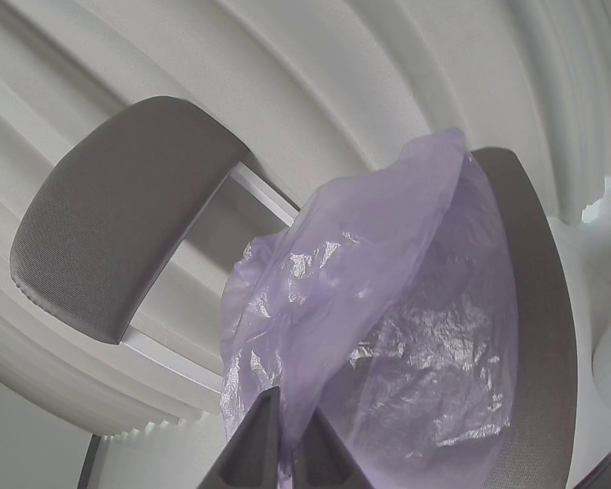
Between the point at (182,64) and the point at (151,432), which is nearer the lens? Use a full sentence.
=> Of the point at (151,432) and the point at (182,64), the lower depth value goes to the point at (182,64).
Does the point at (98,108) fall at a range of less than 0.2 m from the camera?
=> no
In this picture, how far from the camera is the point at (166,125)? Use a full sentence.
=> The distance from the camera to the point at (166,125) comes out to 0.334 m.
